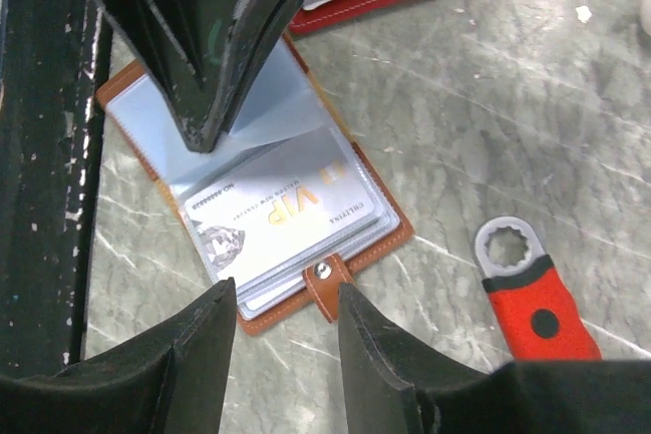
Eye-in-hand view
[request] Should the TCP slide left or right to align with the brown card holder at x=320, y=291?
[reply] right
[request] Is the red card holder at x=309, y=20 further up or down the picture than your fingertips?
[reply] up
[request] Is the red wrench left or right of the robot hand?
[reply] right
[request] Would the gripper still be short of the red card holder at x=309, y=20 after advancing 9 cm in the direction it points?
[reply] yep
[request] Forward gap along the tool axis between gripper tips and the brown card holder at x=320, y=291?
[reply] 4.1 cm
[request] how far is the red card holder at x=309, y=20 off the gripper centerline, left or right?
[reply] 1.0 cm right
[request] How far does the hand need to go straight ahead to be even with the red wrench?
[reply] 2.8 cm
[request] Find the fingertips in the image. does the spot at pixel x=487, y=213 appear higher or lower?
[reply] higher
